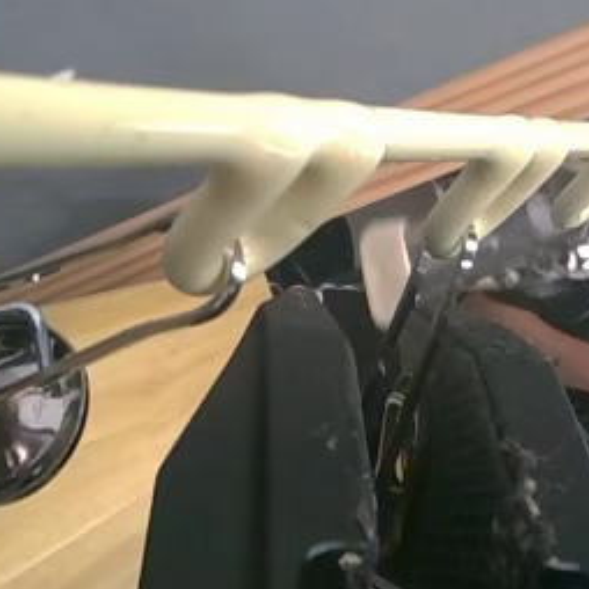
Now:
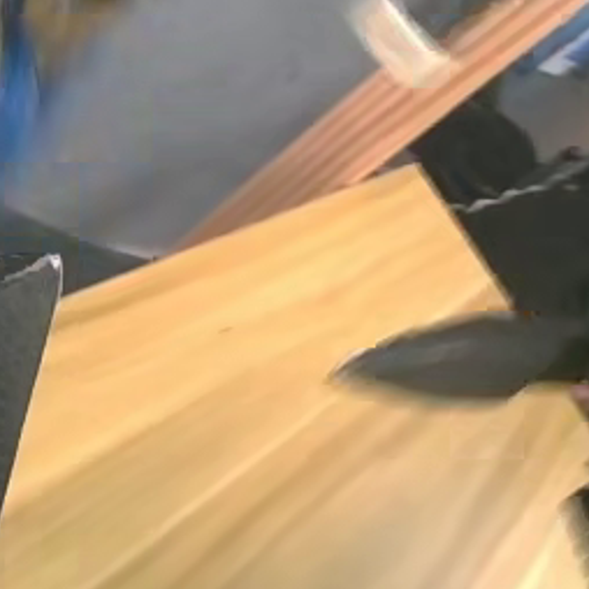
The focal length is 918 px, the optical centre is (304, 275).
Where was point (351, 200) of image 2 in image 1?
hidden
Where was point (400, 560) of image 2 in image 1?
out of view
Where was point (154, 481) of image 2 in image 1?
out of view
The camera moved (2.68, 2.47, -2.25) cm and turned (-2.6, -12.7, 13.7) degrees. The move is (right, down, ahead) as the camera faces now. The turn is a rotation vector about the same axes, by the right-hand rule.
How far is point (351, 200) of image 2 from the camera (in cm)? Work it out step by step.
Match in image 1: hidden, so can't triangulate
Depth by eye ≈ 55.5 cm
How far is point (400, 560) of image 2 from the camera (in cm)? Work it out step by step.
Match in image 1: out of view, so can't triangulate
Depth by eye ≈ 39.8 cm
